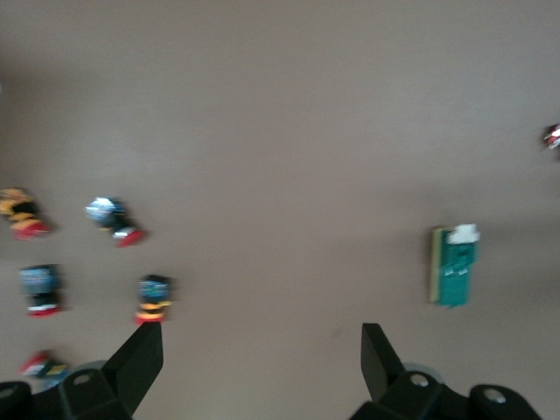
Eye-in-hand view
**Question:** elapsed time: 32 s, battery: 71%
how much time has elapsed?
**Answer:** 32 seconds

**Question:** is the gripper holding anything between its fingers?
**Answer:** no, there's nothing between the fingers.

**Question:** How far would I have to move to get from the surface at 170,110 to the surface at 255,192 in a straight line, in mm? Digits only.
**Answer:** 177

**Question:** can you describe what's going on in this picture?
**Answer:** it's a slightly blurry view of a plain greyish surface with several small colourful objects scattered on the left and a green and white one on the right. two black gripper fingers poke in from the bottom edge.

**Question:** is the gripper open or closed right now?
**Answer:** it's open, with a wide gap between the two fingers.

